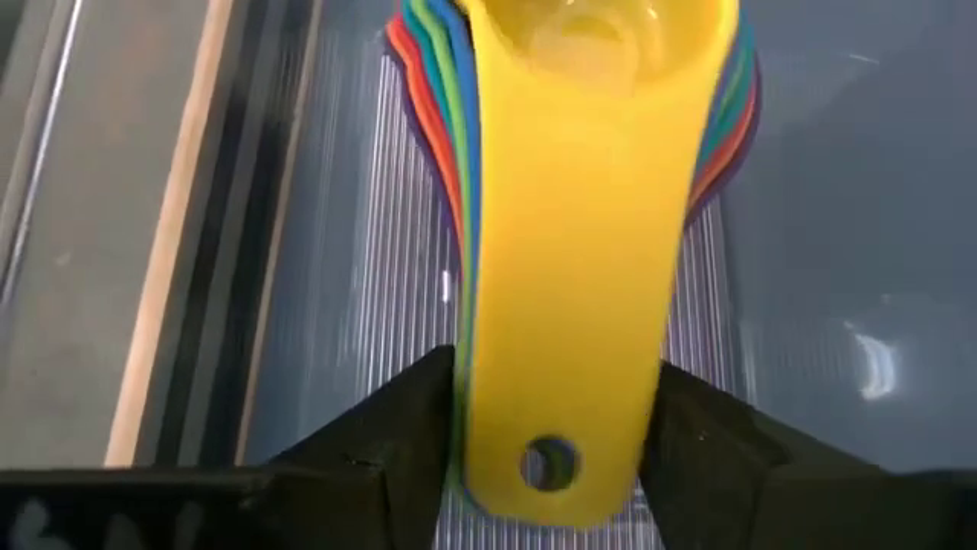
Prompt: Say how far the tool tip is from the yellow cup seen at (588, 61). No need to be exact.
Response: 6 cm.

